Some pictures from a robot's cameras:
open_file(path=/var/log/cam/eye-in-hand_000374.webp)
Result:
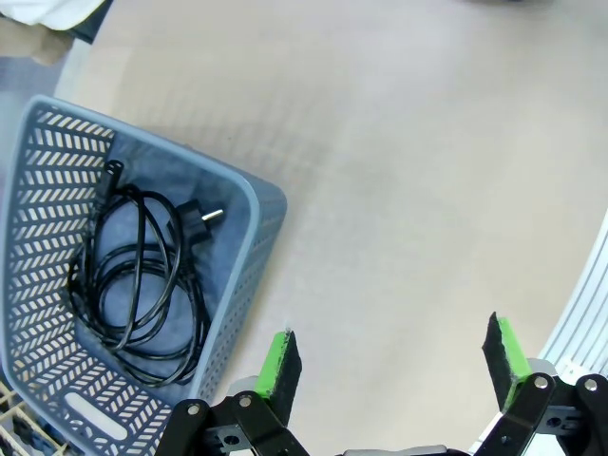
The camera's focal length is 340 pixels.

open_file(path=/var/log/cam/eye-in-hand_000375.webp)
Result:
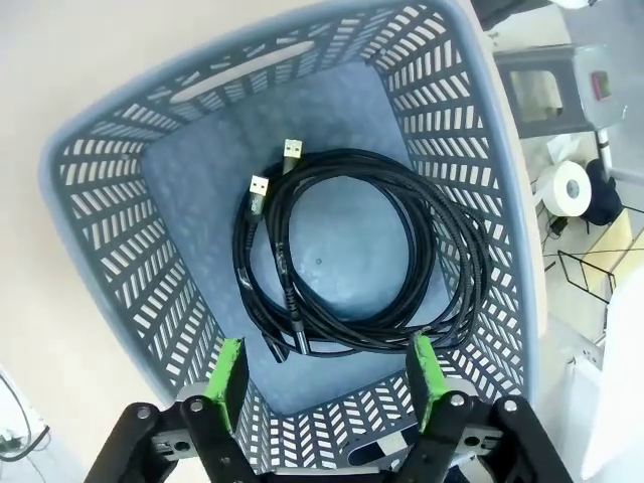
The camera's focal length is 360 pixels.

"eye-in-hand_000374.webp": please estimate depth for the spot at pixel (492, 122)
approx. 265 mm

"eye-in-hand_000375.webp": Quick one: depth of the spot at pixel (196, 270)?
approx. 281 mm

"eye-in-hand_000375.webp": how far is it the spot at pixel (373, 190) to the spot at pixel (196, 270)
approx. 157 mm

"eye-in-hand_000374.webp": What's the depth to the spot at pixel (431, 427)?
approx. 306 mm

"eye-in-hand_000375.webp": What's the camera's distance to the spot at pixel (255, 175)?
approx. 269 mm

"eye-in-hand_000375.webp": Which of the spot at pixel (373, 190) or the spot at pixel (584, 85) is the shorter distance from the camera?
the spot at pixel (373, 190)

